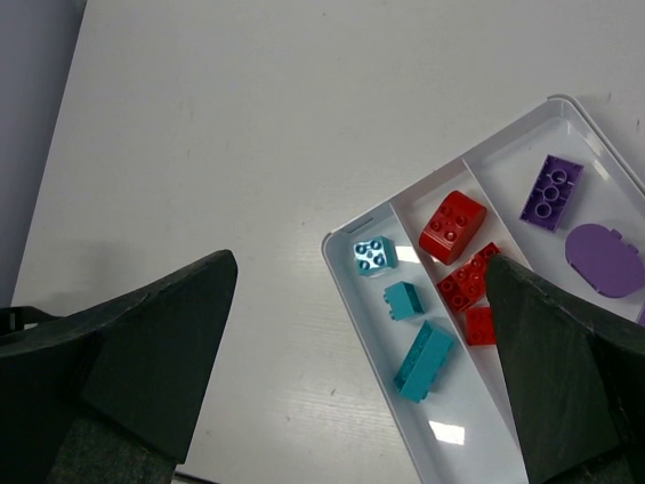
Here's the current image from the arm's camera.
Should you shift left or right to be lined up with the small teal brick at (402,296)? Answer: Right.
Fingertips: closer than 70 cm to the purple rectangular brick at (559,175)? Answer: Yep.
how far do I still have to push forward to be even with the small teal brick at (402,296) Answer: 11.5 cm.
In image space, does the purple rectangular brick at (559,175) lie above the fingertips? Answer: Yep.
